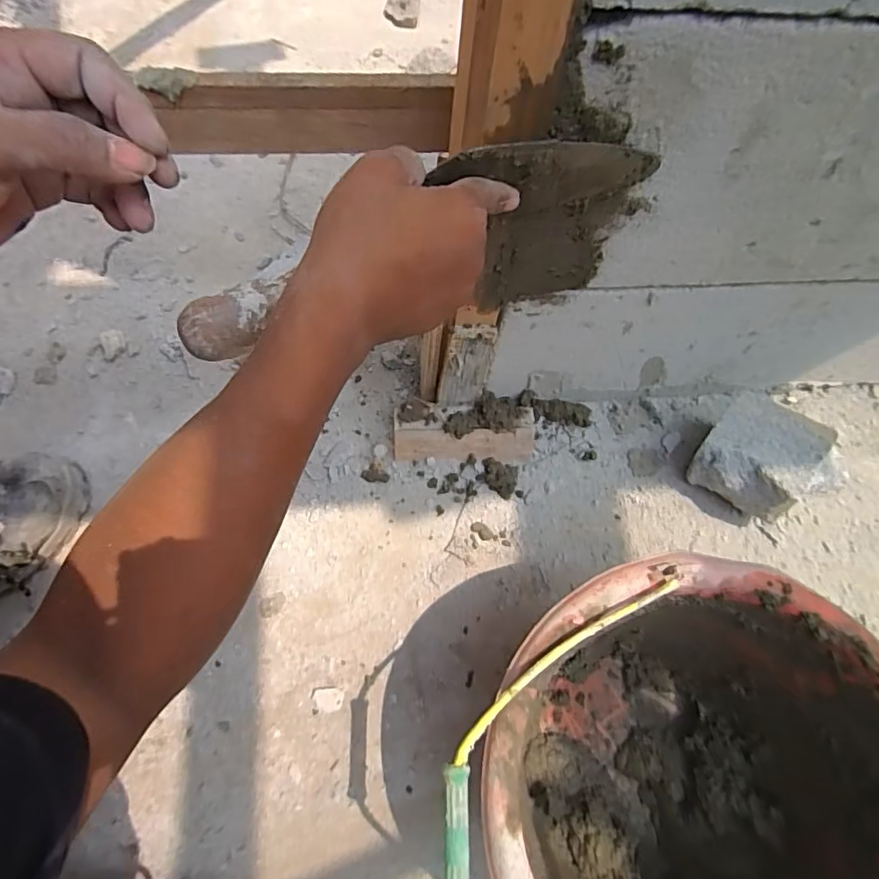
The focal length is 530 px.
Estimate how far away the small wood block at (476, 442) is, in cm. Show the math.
Edges: (392, 436), (535, 439)
Physical size ≈ 15.7 cm
Apparent size = √((535 - 392)² + (439 - 436)²) = 143 px
Distance from the camera = focal length · physical size / apparent size = 530 · 15.7 / 143 = 58.2 cm
